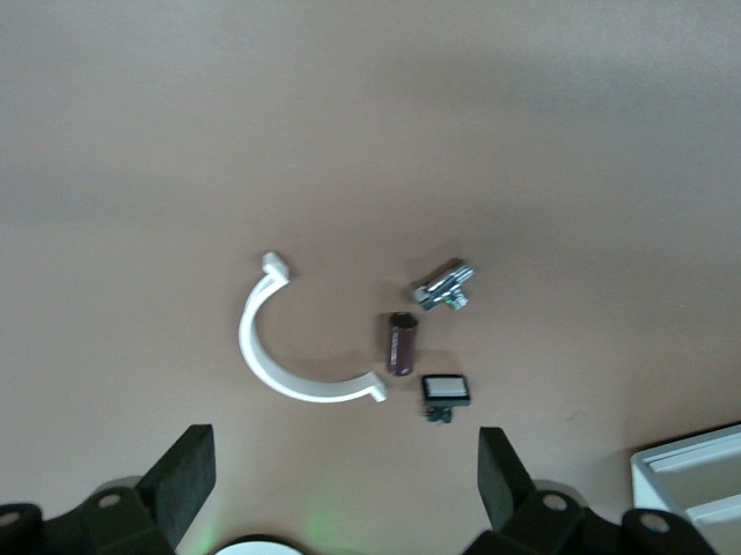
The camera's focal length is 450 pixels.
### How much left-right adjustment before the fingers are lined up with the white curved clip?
Left by 7.1 cm

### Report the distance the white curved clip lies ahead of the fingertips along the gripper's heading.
31.1 cm

